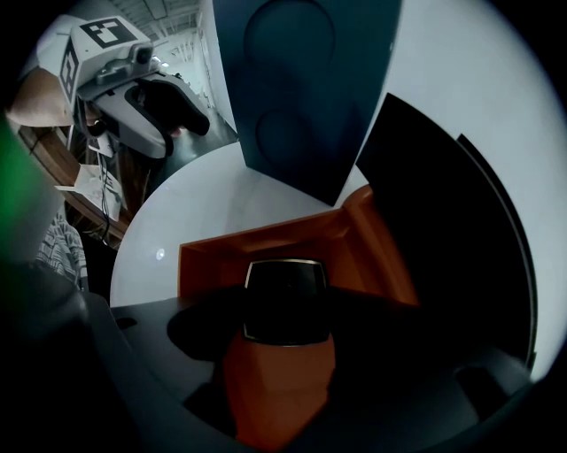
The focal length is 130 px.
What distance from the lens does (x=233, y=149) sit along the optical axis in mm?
229

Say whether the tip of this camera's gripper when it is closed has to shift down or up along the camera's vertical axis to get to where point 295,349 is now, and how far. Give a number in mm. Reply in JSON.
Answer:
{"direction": "down", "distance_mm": 52}

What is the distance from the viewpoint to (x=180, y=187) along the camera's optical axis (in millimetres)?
186

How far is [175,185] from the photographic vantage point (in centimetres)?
18.9

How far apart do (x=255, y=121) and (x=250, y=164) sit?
7.2cm

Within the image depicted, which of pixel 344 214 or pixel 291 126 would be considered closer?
pixel 344 214

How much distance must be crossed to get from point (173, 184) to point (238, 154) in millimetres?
130

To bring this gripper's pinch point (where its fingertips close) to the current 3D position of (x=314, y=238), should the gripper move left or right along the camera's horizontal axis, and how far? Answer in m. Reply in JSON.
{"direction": "right", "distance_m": 0.036}

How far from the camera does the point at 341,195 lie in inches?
6.49

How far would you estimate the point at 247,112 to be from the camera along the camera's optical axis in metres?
0.12

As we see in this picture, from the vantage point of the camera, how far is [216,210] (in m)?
0.16

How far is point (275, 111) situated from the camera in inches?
4.07

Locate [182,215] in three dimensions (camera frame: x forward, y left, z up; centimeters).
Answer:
(15.8, 13.9, 1.3)

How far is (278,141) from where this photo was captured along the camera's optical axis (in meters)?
0.13

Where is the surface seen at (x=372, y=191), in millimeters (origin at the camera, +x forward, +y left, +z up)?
(70, -53, 20)

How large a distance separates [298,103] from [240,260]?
152 millimetres

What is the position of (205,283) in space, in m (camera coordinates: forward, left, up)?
(0.092, 0.063, -0.047)

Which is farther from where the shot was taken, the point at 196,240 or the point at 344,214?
the point at 196,240

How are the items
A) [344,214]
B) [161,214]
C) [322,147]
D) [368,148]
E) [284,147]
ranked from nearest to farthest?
[368,148]
[344,214]
[322,147]
[284,147]
[161,214]

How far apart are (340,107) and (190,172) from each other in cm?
24.5

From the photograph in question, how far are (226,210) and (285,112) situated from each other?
127 millimetres

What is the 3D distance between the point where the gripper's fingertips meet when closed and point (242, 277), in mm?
36

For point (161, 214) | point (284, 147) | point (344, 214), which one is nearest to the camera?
point (344, 214)

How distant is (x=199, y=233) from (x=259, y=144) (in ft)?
0.43

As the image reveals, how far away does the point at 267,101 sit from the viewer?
0.322 ft

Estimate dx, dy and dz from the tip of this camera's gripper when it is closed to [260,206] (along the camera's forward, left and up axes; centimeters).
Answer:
(5.5, 2.2, 7.6)

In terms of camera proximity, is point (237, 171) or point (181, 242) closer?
point (181, 242)
